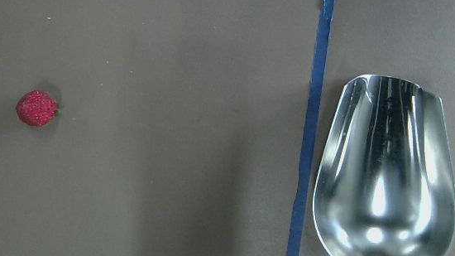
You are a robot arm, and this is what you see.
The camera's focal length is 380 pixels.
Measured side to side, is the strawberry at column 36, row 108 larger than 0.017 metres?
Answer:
Yes.
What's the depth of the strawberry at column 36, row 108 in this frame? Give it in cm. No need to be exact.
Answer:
32 centimetres.
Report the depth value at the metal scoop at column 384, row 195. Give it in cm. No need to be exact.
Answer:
29 centimetres.
